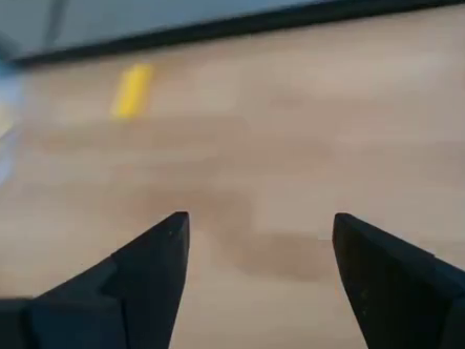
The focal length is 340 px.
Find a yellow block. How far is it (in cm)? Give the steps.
Location: (127, 106)
Opposite edges: (124, 118), (140, 65)
Size in the image = sqrt((140 - 124)^2 + (118 - 65)^2) = 55 px
True size: about 7.7 cm
Depth = focal length * true size / size in the image = 340 * 7.7 / 55 = 47.6 cm
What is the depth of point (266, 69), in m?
0.412
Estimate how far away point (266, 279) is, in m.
0.354
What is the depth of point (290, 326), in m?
0.335
